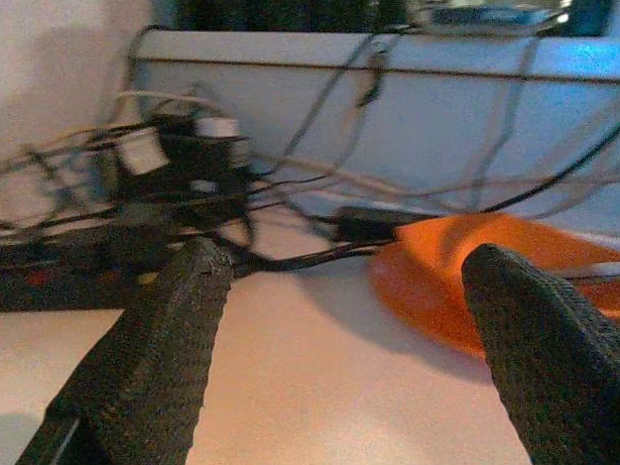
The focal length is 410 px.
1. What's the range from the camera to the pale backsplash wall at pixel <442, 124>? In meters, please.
About 0.468 m.
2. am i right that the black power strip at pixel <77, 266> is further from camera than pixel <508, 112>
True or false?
False
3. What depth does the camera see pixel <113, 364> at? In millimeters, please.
Estimated at 61 mm.
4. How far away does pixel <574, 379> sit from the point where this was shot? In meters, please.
Depth: 0.062 m.
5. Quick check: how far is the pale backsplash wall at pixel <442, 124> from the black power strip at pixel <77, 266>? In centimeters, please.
Around 39.7 cm, point to point.
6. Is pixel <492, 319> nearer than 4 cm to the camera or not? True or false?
False
